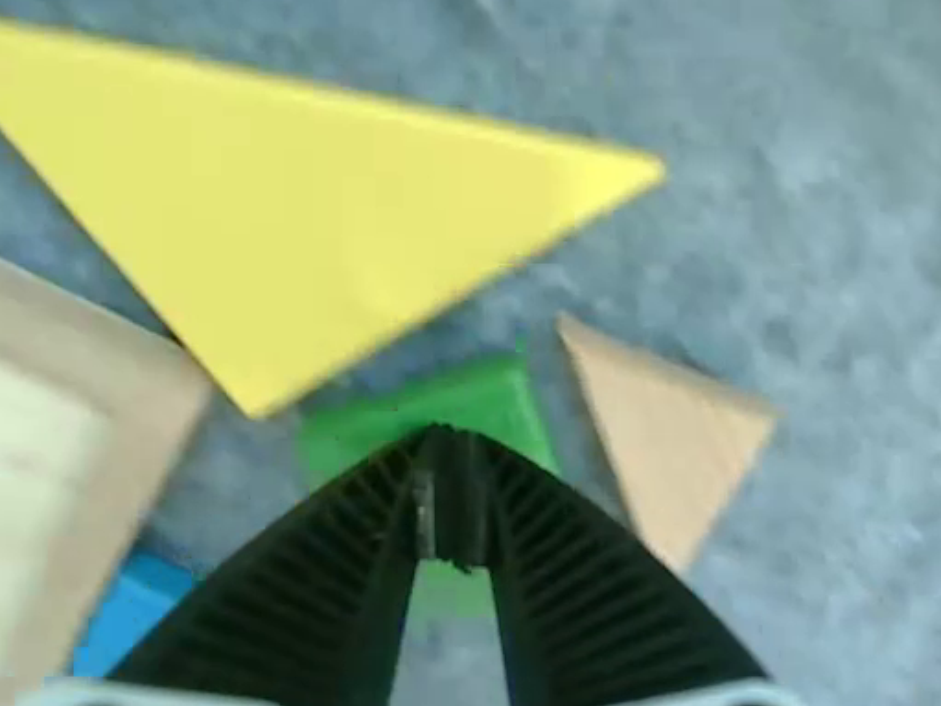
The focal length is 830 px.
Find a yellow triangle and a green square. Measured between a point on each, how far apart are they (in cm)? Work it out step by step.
Yellow triangle: pixel (295, 220), depth ≈ 11.0 cm
Green square: pixel (483, 395), depth ≈ 11.9 cm
Offset across the image ≈ 3.5 cm
Depth offset = 11.9 - 11.0 = 0.9 cm
Total distance = √(offset across the image² + depth offset²) = √(3.5² + 0.9²) = 3.6 cm
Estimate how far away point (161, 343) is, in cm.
12.1
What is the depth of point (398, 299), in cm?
11.4
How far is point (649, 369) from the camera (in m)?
0.12
